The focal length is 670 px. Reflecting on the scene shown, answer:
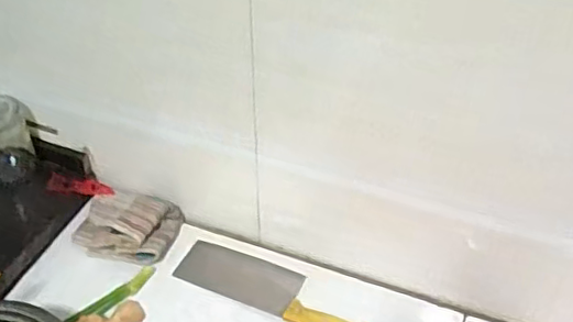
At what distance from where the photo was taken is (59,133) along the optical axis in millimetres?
1025

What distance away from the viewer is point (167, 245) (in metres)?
0.976

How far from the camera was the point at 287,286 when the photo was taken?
93.9cm

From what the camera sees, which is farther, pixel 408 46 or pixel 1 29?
pixel 1 29

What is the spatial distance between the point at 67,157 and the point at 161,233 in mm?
211

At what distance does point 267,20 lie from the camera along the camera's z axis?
76.8cm

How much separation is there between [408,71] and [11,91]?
59.5 centimetres

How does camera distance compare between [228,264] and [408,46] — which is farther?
[228,264]

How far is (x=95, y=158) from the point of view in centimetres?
104.7

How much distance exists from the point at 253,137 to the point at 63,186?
0.371 meters

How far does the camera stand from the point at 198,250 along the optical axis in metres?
0.994

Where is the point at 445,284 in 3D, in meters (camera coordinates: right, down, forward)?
(0.214, 0.168, 0.919)

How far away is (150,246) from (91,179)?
0.183 metres

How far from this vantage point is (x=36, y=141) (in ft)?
3.366

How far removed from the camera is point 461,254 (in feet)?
2.998

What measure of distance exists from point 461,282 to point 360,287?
0.450 feet

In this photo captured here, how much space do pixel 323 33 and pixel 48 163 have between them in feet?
1.683

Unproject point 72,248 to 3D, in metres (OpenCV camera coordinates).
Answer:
(-0.326, 0.134, 0.991)

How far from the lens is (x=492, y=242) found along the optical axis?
2.960 feet

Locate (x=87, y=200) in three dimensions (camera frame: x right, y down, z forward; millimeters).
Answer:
(-321, 64, 1059)
